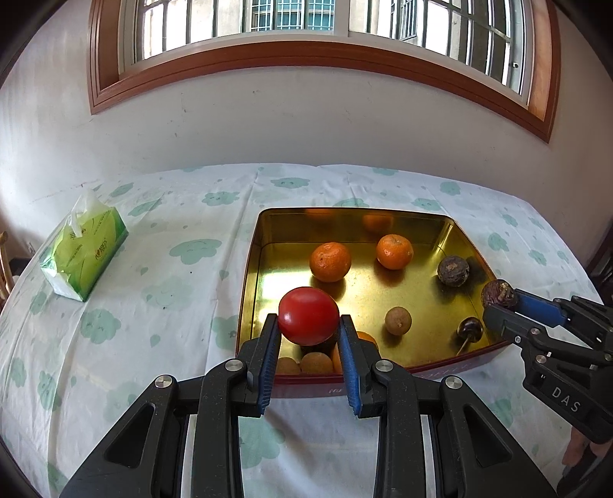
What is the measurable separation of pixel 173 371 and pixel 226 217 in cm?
22.1

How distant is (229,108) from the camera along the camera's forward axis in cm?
47.6

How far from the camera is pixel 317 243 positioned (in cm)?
28.1

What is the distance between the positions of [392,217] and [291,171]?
0.801 feet

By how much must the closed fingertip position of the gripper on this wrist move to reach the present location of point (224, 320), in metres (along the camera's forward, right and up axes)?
(0.070, -0.076, -0.021)

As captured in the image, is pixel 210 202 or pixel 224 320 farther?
pixel 210 202

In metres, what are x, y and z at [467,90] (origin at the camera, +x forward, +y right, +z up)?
(0.394, 0.425, 0.450)

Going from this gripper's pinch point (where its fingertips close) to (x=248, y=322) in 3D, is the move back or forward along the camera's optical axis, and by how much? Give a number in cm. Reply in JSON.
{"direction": "forward", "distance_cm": 4.6}

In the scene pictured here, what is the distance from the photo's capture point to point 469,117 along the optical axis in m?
0.454

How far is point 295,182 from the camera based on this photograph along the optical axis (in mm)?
401

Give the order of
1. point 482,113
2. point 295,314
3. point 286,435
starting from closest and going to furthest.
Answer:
point 295,314 < point 286,435 < point 482,113

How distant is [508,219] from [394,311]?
438 mm

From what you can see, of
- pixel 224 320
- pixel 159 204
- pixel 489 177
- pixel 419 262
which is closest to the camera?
pixel 224 320

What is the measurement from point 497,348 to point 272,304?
206 mm

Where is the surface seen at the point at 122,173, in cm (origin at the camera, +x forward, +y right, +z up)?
(56.1, -61.6, 28.5)

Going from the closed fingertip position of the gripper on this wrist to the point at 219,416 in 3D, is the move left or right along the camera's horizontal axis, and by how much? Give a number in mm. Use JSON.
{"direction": "left", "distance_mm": 24}

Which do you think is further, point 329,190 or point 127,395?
point 329,190

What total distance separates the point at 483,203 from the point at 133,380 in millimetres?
654

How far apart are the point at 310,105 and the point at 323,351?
536mm

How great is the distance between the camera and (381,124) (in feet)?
1.653

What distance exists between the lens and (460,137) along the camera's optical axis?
50.0cm

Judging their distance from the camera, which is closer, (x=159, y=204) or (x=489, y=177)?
(x=159, y=204)

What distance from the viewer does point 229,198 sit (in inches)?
14.06

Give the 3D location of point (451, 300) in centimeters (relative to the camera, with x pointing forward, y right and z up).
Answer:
(22.6, 16.0, -4.6)

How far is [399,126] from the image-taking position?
1.645 ft

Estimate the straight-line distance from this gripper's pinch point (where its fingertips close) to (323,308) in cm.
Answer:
2.4

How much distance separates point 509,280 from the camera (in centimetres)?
24.7
